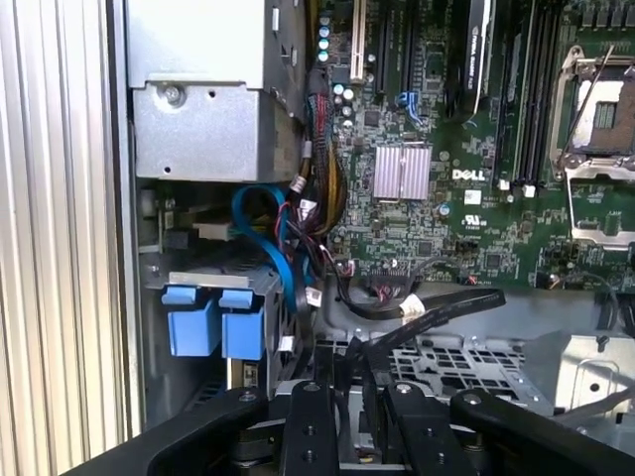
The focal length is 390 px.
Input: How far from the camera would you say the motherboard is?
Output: 32.6cm
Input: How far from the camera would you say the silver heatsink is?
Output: 31.5cm
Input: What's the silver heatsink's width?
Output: 4.3cm
